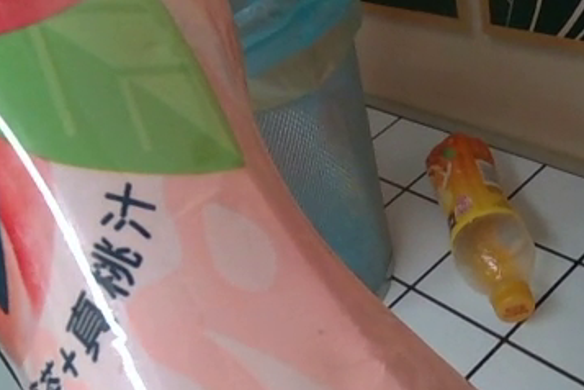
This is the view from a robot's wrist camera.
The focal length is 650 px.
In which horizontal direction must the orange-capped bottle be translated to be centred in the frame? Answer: left
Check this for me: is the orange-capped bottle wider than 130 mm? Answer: no
